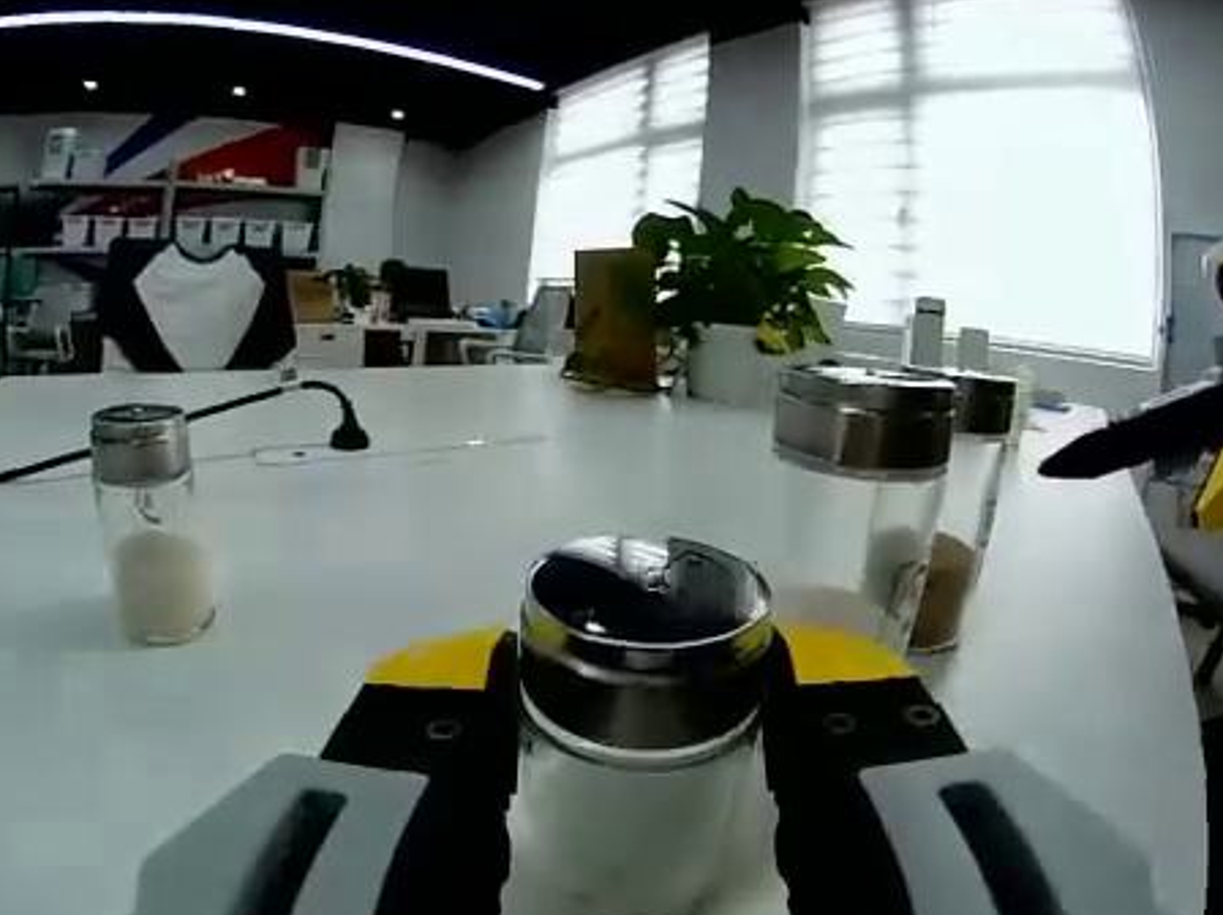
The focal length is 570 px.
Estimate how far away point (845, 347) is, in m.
2.478
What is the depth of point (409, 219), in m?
4.955
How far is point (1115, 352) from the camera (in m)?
1.632
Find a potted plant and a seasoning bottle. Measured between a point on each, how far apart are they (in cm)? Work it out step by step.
Potted plant: at (744, 270), depth ≈ 90.4 cm
Seasoning bottle: at (641, 630), depth ≈ 8.2 cm
Offset across the image ≈ 26.9 cm
Depth offset = 90.4 − 8.2 = 82.2 cm
Total distance = √(offset across the image² + depth offset²) = √(26.9² + 82.2²) = 86.5 cm
